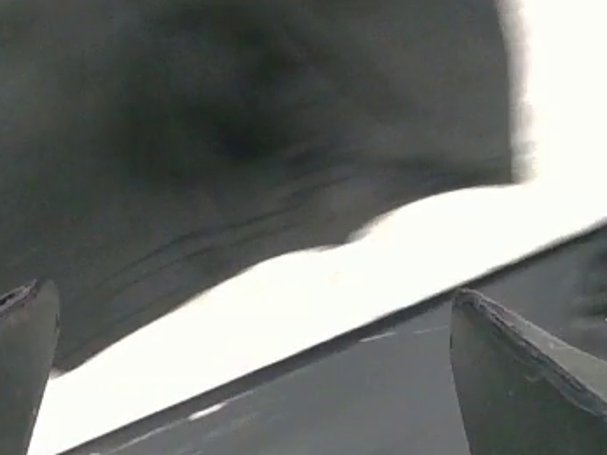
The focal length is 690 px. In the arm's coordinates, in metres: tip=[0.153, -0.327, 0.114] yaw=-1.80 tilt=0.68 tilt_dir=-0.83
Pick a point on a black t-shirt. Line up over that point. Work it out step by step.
Black t-shirt: pixel (138, 46)
Going straight down, the gripper lands at: (140, 181)
Offset right in the picture: about 0.002 m
Offset up in the picture: about 0.046 m
Picture right, in the arm's axes = (cos(yaw), sin(yaw)) = (cos(-1.80), sin(-1.80)) = (-0.227, -0.974)
Picture up, in the arm's axes = (-sin(yaw), cos(yaw)) = (0.974, -0.227)
Move = offset right * picture right + offset up * picture up = 0.002 * (-0.227, -0.974) + 0.046 * (0.974, -0.227) = (0.044, -0.012) m
New position = tip + move = (0.153, -0.327) + (0.044, -0.012) = (0.197, -0.339) m
Length of the move = sqrt(0.044^2 + (-0.012)^2) = 0.046 m
Lined up before the move (within 0.02 m)? 0.046 >= 0.02, so no
